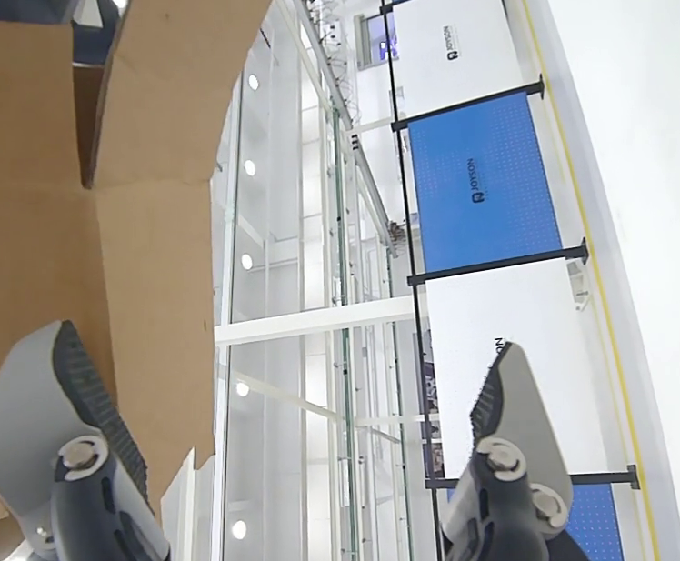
I wonder if the point at x=365, y=365 is further away from the camera than the point at x=637, y=298. -> Yes
Which is closer to the camera if you compare the point at x=429, y=39 and the point at x=405, y=312? -> point at x=405, y=312
Depth difference? the point at x=461, y=332 vs. the point at x=653, y=80. [metres] Roughly is fine. Leave out the unit. -> 2.5
Give me the range from the camera to the point at x=358, y=399. [metres] Roughly is fine. Leave out the unit. -> 8.3
